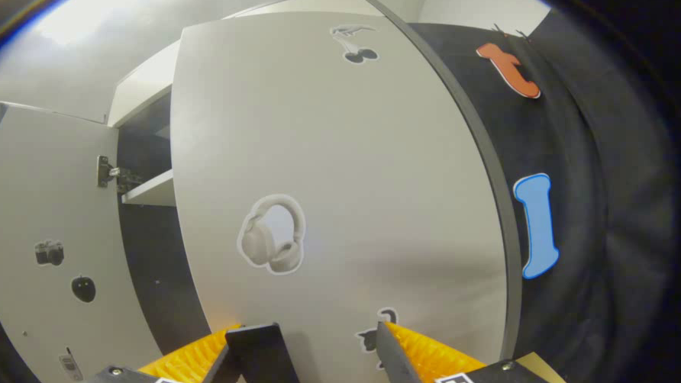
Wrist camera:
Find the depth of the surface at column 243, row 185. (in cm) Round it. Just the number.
17
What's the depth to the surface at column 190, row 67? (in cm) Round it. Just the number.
20
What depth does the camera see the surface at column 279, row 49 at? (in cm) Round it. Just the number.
21
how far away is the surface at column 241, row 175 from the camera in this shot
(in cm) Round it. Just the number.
17
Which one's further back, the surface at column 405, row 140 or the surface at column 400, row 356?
surface at column 405, row 140
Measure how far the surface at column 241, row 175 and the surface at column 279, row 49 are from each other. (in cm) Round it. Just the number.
16
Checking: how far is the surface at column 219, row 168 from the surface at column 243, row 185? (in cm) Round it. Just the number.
3
